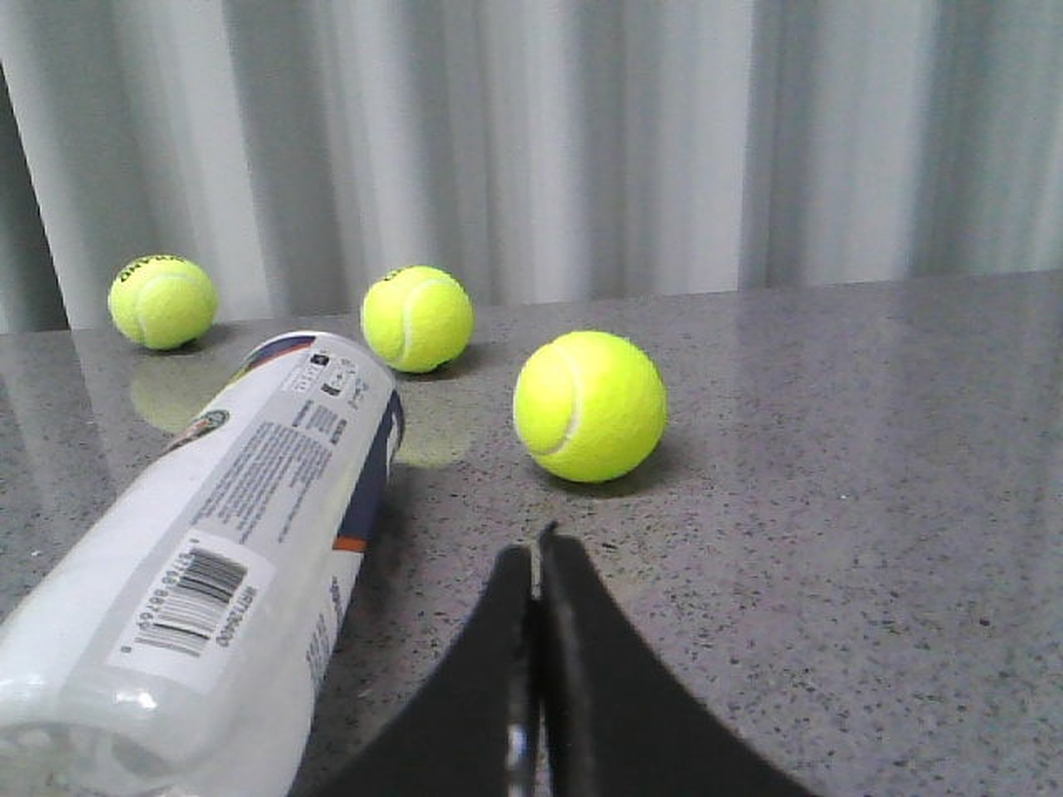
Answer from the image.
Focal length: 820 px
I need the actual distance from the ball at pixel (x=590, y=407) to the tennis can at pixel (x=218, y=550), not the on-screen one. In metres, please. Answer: I'd say 0.170 meters.
